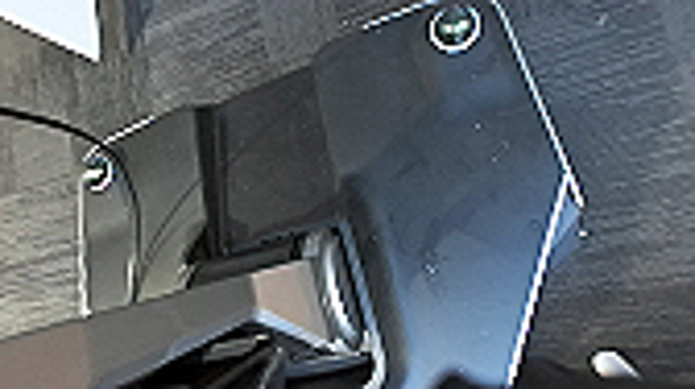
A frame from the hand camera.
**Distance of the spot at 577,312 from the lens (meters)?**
0.572 m

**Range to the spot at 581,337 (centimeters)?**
56.9 cm

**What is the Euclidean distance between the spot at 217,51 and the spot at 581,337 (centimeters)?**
88.1 cm

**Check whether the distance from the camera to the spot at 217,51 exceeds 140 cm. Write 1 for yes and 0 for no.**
0

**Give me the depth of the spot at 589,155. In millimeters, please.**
579 mm

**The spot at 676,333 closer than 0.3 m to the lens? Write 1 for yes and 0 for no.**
0

